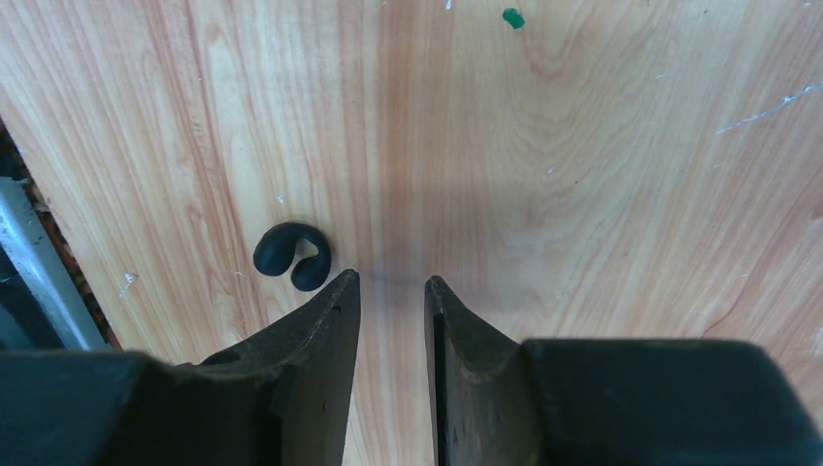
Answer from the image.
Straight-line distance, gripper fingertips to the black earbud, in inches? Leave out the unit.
1.6
